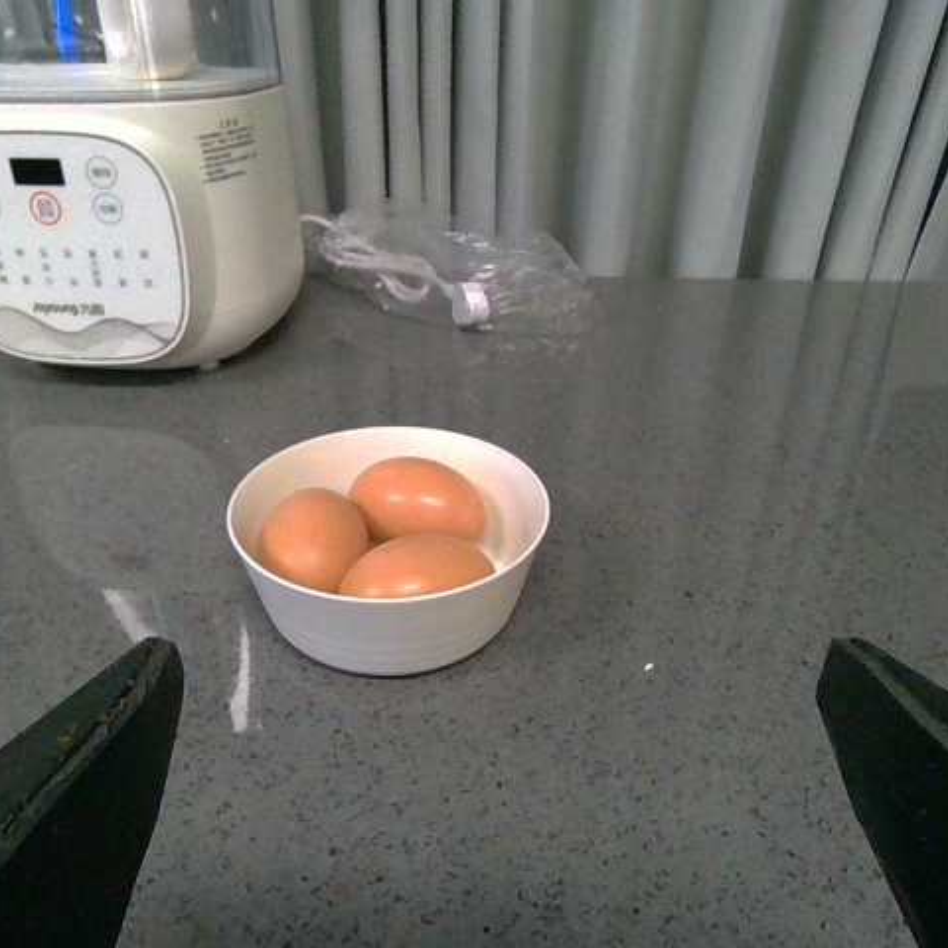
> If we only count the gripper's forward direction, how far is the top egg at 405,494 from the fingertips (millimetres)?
Close to 190 millimetres.
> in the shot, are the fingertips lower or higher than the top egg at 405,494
The fingertips are lower in the shot.
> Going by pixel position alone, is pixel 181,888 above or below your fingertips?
Pixel 181,888 appears below the fingertips in the image.
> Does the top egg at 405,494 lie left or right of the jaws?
That's left.
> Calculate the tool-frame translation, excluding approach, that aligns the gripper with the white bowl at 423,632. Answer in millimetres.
Move the gripper 8 millimetres to the left and 100 millimetres down.
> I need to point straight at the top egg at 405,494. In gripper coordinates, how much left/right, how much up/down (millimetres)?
To center the top egg at 405,494 on the tool axis, the gripper moves 15 millimetres to the left and 89 millimetres down.
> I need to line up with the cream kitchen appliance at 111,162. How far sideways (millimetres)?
176 millimetres to the left.
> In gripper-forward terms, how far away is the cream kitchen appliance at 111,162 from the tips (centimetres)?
37.1 centimetres along the approach axis.
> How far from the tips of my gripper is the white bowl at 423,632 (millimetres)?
Distance is 158 millimetres.
